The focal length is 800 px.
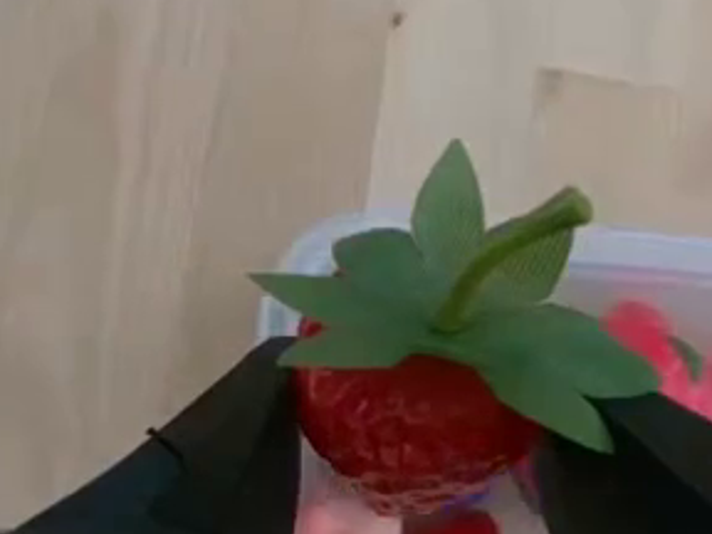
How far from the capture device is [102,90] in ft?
0.739

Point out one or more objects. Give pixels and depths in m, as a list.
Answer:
- green leafy cap (391, 297): 0.091 m

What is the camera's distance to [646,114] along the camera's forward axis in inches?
9.83

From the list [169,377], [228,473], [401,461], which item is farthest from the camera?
[169,377]

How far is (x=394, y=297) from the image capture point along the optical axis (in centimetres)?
9.1

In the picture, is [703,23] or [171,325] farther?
[703,23]

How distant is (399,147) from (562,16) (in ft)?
0.224

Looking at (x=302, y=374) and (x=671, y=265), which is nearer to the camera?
(x=302, y=374)

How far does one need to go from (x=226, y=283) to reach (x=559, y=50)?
0.125 meters

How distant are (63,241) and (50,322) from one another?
2.3 centimetres

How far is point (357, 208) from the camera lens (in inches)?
9.20

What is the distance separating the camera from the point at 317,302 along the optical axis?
0.304 feet

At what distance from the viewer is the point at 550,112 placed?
24.5 centimetres

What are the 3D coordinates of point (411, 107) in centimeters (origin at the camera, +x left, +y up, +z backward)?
(-1.6, 4.8, -23.9)

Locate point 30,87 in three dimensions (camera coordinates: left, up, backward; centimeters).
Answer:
(9.3, 5.1, -22.2)

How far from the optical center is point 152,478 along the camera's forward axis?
0.066 meters

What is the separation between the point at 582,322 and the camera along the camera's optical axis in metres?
0.089

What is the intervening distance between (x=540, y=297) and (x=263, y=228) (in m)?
0.146
